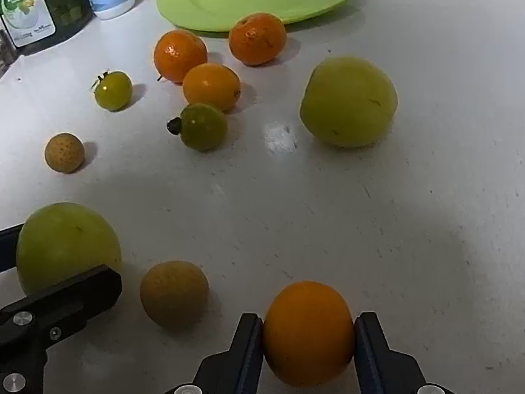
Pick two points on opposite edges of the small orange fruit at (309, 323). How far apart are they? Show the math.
Actual span: about 3.5 cm
Endpoints: (309, 280), (309, 387)
Span in pixels = 387 - 280 = 107 px
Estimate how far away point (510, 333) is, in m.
0.138
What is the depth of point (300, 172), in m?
0.196
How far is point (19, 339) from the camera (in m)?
0.081
